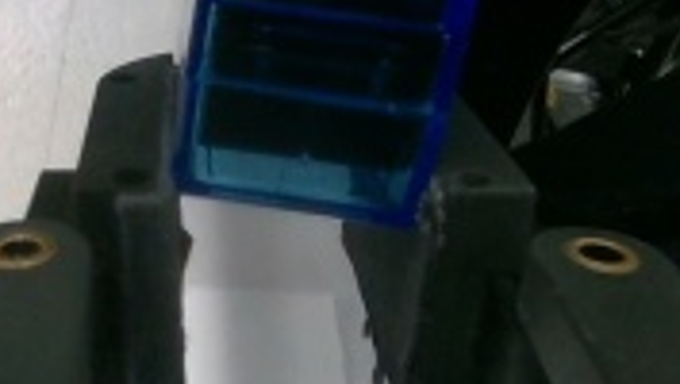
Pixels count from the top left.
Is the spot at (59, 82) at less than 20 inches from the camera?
Yes
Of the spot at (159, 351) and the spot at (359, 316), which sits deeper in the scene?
spot at (359, 316)
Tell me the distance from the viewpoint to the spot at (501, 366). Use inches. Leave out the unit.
3.6
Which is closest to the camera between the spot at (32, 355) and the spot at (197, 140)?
spot at (32, 355)
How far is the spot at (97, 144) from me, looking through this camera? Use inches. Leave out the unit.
3.5
